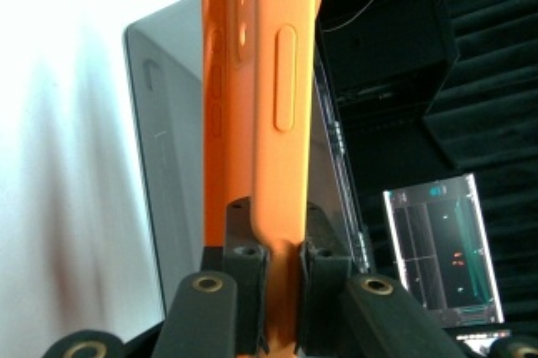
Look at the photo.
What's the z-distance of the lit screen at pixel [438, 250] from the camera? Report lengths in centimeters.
148.9 cm

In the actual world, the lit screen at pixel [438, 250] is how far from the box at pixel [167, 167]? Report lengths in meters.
1.562 m

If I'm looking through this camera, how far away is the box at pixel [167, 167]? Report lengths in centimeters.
22.1 cm

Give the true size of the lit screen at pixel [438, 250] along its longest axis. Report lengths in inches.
23.6 in

